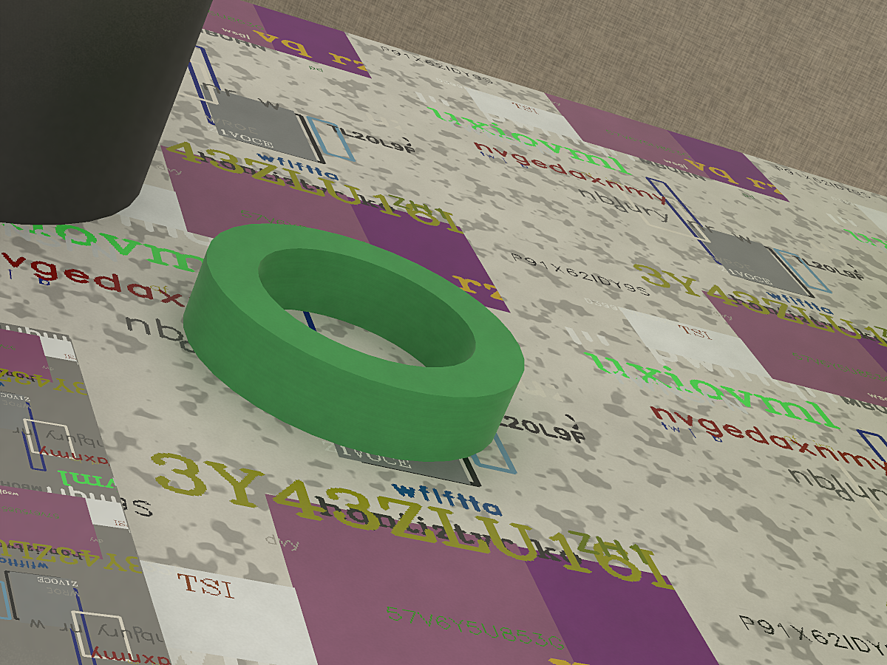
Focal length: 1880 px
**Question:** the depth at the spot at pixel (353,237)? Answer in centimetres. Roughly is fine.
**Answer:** 73cm

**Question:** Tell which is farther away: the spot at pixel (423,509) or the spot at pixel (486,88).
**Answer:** the spot at pixel (486,88)

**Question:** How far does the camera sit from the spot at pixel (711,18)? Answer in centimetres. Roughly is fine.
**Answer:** 337cm

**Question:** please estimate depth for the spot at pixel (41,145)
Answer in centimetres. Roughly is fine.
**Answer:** 61cm

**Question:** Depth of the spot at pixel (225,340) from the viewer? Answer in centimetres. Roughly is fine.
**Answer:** 58cm

